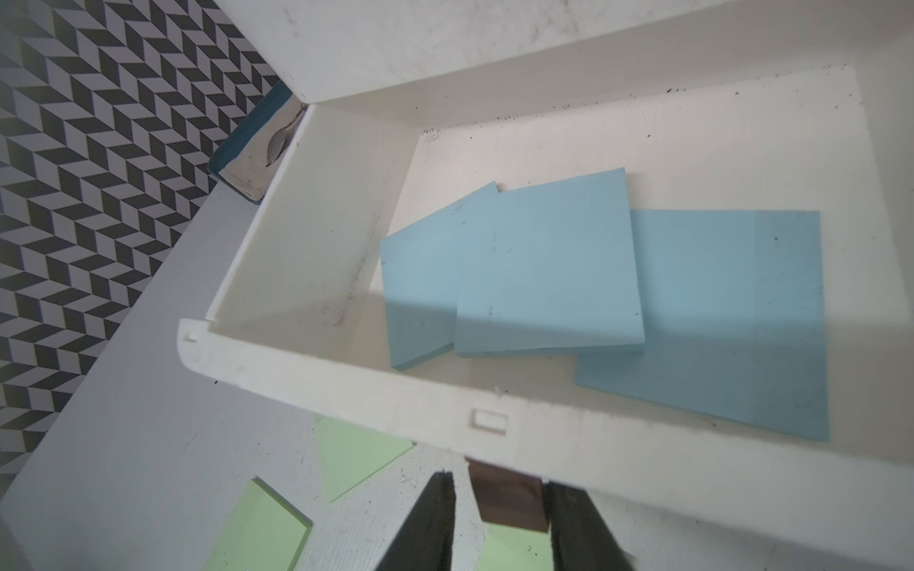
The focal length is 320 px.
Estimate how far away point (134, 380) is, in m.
0.37
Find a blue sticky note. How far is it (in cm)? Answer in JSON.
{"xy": [550, 280], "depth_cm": 12.6}
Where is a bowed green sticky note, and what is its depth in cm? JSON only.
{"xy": [515, 548], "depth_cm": 18.3}
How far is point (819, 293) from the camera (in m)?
0.10
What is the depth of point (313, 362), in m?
0.10
